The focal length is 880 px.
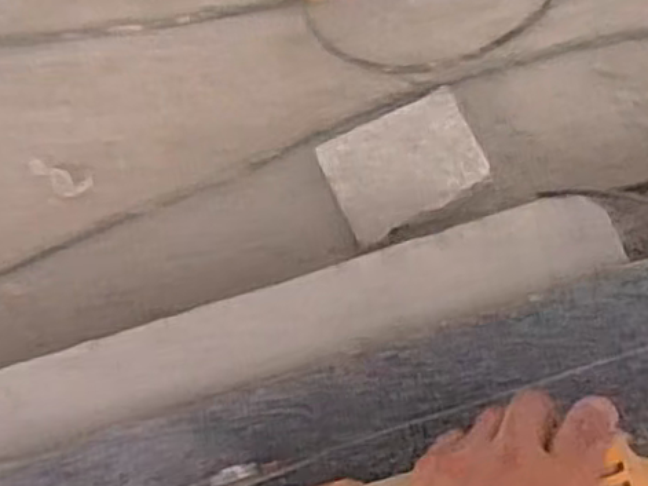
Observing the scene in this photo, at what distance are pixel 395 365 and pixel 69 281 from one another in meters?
0.33

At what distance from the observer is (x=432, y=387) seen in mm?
549

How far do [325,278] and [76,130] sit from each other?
32.6cm

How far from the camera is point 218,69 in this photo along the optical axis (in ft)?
2.65

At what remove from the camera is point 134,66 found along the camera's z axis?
814 millimetres

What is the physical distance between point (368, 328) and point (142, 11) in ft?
1.30

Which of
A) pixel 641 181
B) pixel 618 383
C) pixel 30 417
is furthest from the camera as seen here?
pixel 641 181

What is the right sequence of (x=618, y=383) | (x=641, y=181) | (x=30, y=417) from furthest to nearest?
1. (x=641, y=181)
2. (x=30, y=417)
3. (x=618, y=383)

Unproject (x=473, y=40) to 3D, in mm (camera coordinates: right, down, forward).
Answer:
(136, -184, 782)

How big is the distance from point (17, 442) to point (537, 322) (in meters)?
0.35

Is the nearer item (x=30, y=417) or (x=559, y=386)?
(x=559, y=386)

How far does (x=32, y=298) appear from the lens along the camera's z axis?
75.8 cm

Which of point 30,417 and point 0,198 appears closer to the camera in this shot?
point 30,417

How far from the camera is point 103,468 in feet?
1.82

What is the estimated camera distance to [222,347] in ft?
2.03

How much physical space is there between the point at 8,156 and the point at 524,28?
1.577 feet

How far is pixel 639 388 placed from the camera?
0.53 meters

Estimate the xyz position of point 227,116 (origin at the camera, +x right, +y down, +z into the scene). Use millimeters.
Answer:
(-87, -116, 805)

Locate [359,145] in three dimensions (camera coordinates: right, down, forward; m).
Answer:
(0.031, -0.083, 0.741)

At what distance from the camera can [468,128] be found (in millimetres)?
746

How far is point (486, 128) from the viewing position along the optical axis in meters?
0.78

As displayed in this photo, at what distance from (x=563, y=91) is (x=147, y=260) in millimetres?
396

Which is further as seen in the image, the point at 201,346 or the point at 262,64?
the point at 262,64
